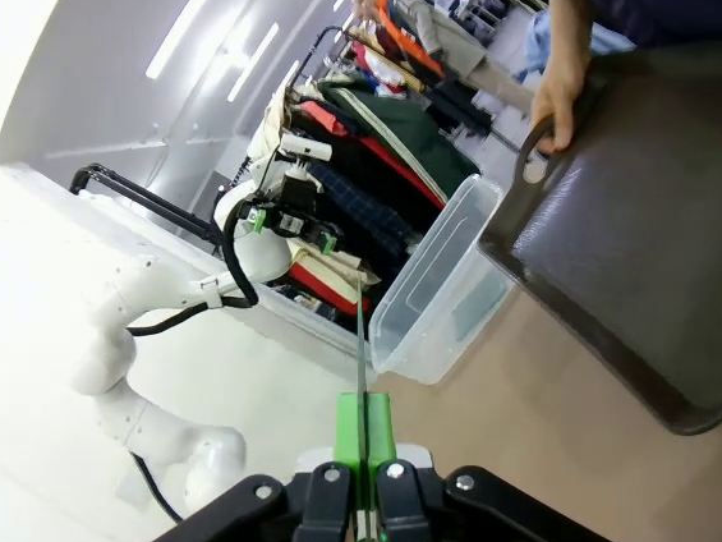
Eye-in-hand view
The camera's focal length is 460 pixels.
Looking at this photo, what's the depth of the spot at pixel [662, 46]?
Answer: 1.1 ft
Estimate the camera's range to the spot at pixel [82, 249].
Answer: 5.7 ft
the spot at pixel [318, 3] or the spot at pixel [4, 28] nearer to camera
Answer: The spot at pixel [4, 28]
Judging from the image, how far is the spot at pixel [662, 46] from the spot at pixel [251, 503]?
Answer: 1.6 ft
how far between the spot at pixel [638, 196] and the spot at pixel [318, 3]
Answer: 21.7 ft
Estimate how far from the lens the spot at pixel [638, 196] is.
Answer: 1.2 ft
What is the distance between the camera and the spot at pixel [251, 503]?
Answer: 0.3 ft
